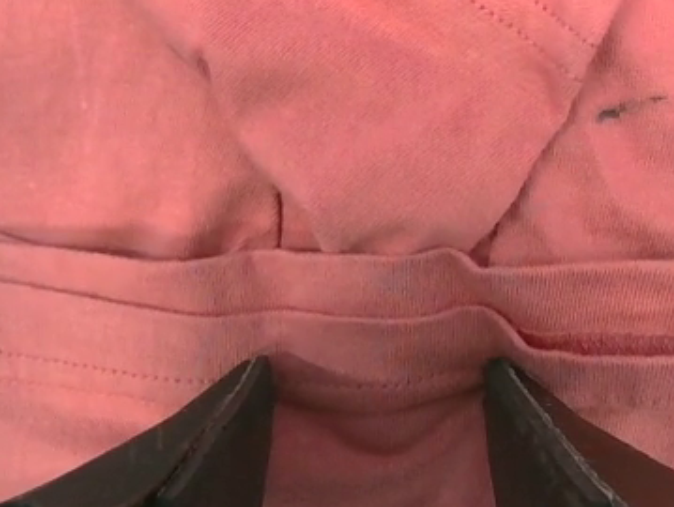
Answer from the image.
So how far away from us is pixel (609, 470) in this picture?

approximately 86 millimetres

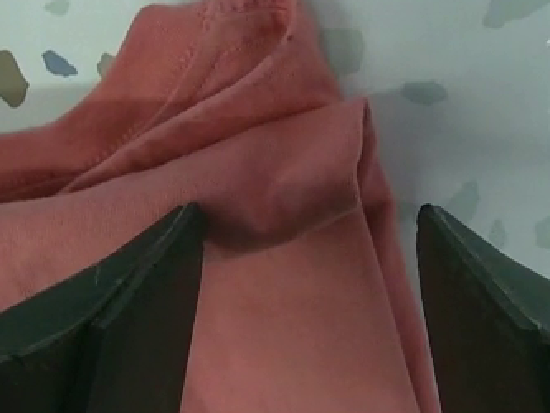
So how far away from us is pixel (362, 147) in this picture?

approximately 158 millimetres

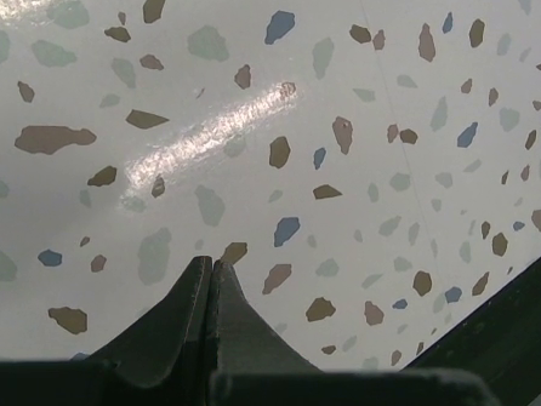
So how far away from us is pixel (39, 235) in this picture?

approximately 194 millimetres

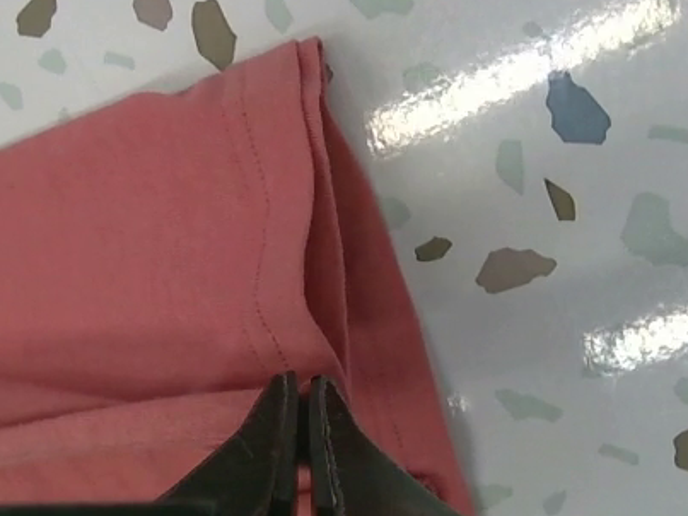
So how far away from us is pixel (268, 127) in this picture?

approximately 188 millimetres

